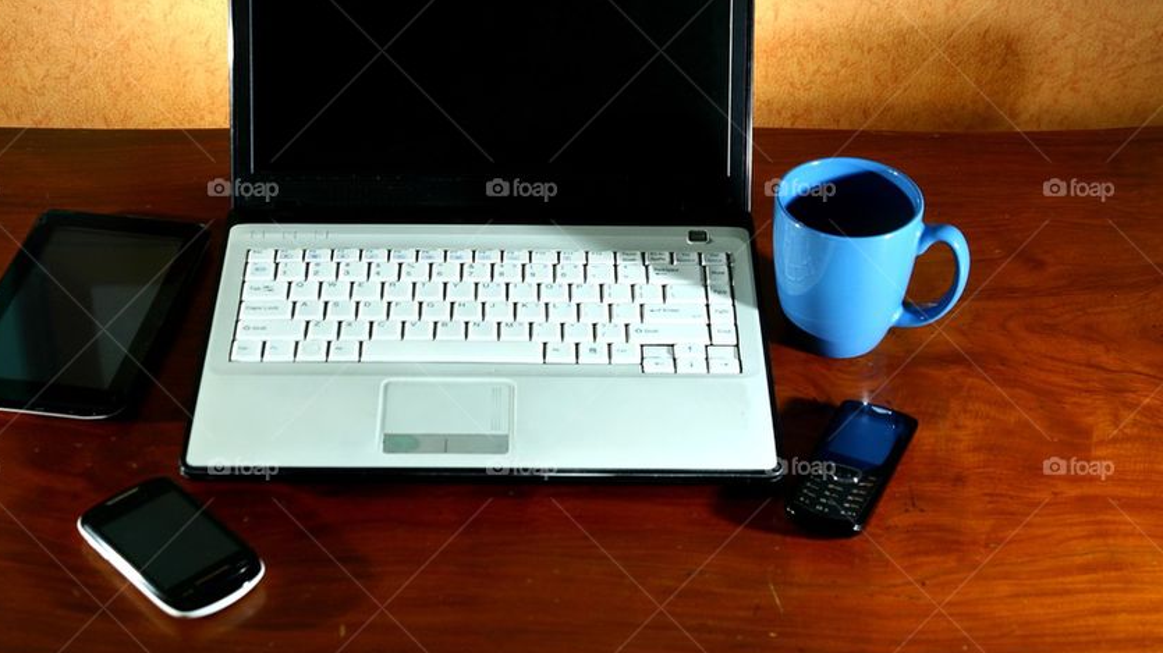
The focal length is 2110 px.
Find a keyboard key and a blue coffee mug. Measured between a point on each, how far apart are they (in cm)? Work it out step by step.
Keyboard key: at (451, 352), depth ≈ 123.6 cm
Blue coffee mug: at (854, 252), depth ≈ 122.4 cm
Gap across the image ≈ 24.2 cm
Depth gap = 123.6 - 122.4 = 1.2 cm
Distance = √(gap across the image² + depth gap²) = √(24.2² + 1.2²) = 24.2 cm
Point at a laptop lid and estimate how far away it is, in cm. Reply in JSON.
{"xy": [492, 31], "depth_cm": 131.4}
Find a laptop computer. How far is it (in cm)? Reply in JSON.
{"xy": [488, 162], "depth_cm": 132.2}
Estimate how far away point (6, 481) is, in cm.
120.1
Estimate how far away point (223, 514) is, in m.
1.175
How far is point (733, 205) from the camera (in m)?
1.316
